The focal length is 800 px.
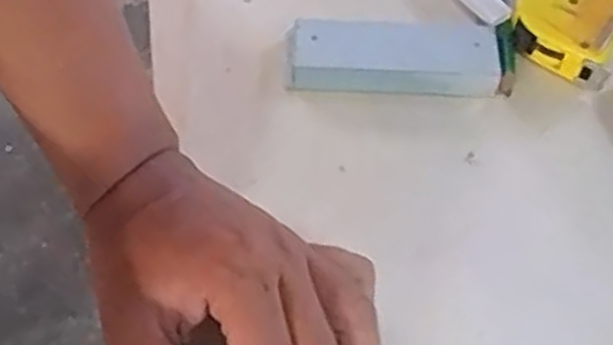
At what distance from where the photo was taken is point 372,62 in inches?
18.04

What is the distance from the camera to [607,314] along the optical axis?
1.262 ft

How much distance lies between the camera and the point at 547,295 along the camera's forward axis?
39.3cm

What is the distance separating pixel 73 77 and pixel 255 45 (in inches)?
6.34

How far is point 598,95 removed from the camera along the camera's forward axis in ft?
1.50

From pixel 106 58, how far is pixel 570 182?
0.818ft

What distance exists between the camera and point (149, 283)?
0.33 metres

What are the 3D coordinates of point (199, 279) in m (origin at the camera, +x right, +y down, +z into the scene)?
(-0.041, 0.041, 0.317)

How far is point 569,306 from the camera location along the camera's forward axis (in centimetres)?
38.9

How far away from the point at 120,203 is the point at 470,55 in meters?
0.22

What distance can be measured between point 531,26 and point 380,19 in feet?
0.30

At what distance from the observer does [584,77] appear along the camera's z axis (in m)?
0.46

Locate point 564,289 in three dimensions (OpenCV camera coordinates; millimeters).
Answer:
(127, 57, 394)

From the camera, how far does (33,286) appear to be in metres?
1.03

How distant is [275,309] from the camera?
326 mm

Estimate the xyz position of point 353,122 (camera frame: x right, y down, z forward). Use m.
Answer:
(0.027, -0.029, 0.448)

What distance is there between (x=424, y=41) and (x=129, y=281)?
0.747ft
